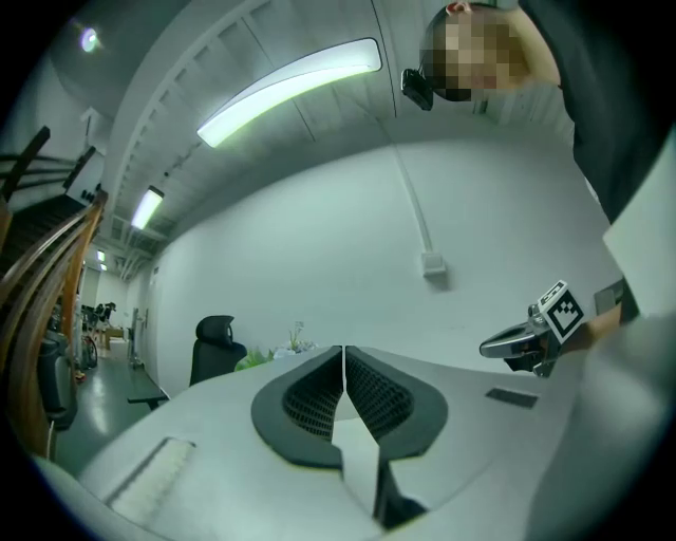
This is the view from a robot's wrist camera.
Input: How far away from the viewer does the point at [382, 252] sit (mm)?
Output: I'd say 698 millimeters.
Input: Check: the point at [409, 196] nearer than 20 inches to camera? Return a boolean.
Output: False
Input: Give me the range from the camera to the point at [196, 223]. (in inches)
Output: Close to 58.2 inches.
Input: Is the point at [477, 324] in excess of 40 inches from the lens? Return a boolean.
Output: False
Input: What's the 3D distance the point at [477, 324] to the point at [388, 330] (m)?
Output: Straight line: 0.365 meters.
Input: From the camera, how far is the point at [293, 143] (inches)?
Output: It's about 45.0 inches away.
